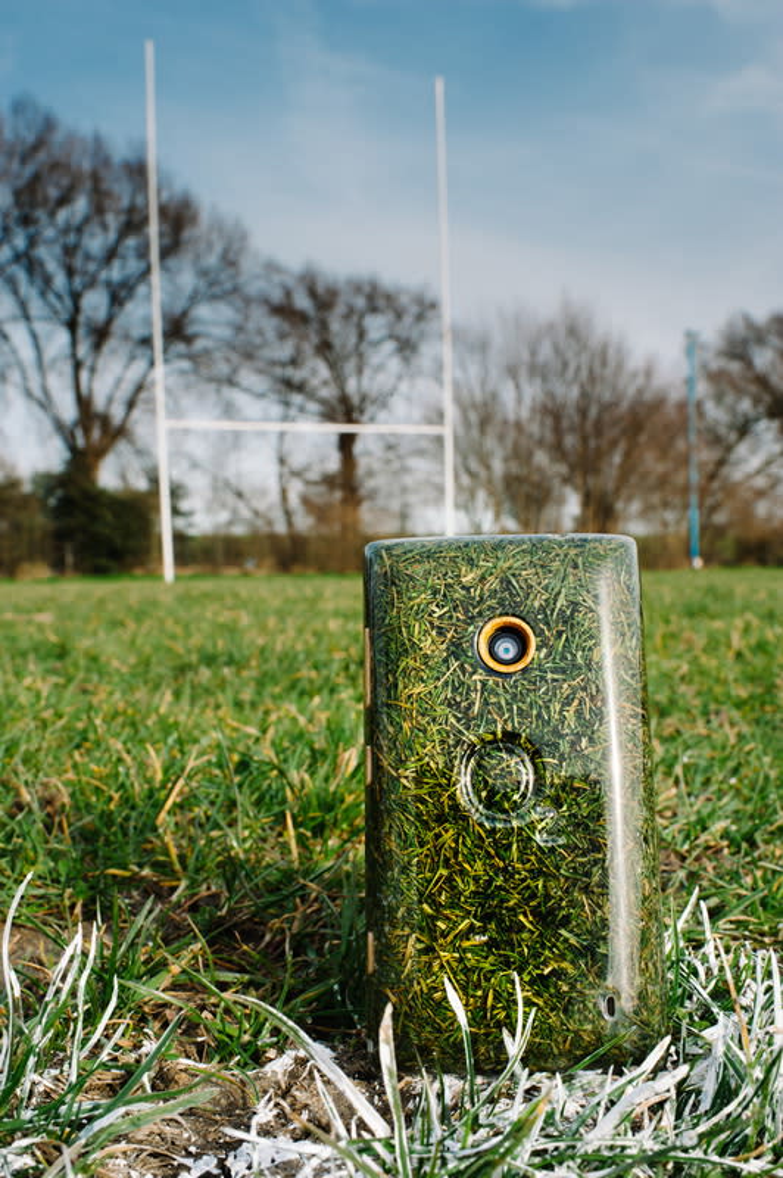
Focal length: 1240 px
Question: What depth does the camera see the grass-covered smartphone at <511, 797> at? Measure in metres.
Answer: I'd say 0.329 metres.

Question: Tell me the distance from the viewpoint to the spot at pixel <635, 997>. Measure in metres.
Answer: It's 0.329 metres away.

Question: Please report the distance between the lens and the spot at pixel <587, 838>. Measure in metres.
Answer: Approximately 0.329 metres.

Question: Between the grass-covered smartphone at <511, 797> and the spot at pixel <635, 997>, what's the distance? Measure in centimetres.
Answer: ~6.3 centimetres

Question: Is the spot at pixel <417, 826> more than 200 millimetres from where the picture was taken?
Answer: Yep.

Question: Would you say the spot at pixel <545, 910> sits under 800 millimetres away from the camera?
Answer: Yep.

